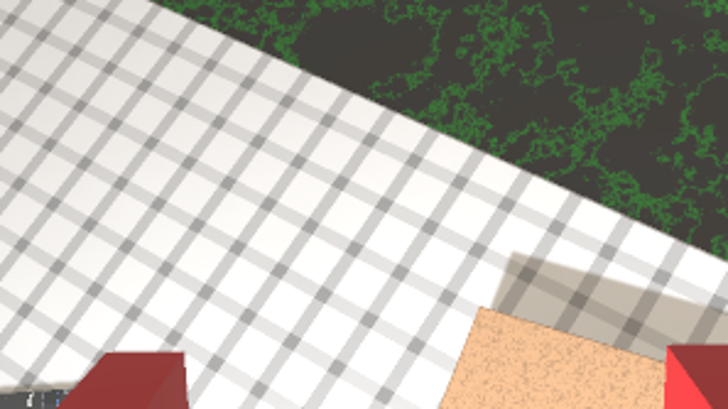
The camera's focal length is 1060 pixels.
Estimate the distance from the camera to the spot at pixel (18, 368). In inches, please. 24 in
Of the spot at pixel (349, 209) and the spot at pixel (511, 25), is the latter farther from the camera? Yes
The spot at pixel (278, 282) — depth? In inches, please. 23 in
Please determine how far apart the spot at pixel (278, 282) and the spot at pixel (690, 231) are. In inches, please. 42 in
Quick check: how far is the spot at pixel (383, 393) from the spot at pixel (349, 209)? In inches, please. 4 in
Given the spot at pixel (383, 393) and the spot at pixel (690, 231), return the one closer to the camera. The spot at pixel (383, 393)
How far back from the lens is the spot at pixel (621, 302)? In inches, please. 21 in
